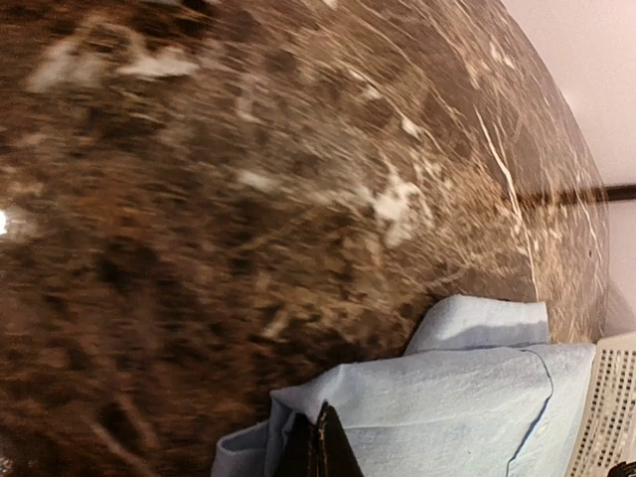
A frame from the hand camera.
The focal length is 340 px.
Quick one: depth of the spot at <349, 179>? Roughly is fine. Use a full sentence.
The spot at <349, 179> appears at a camera distance of 11 centimetres.
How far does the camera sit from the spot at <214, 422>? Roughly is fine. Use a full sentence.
The depth of the spot at <214, 422> is 8 centimetres.
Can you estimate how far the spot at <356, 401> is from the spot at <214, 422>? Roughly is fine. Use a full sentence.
The segment joining the spot at <214, 422> and the spot at <356, 401> has a length of 5 centimetres.
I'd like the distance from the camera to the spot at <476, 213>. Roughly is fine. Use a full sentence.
Measured from the camera, the spot at <476, 213> is 16 centimetres away.
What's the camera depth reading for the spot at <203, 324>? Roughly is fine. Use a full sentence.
Along the camera's viewing axis, the spot at <203, 324> is 8 centimetres out.
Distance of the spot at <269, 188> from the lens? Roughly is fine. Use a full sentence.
In camera coordinates, the spot at <269, 188> has a depth of 9 centimetres.
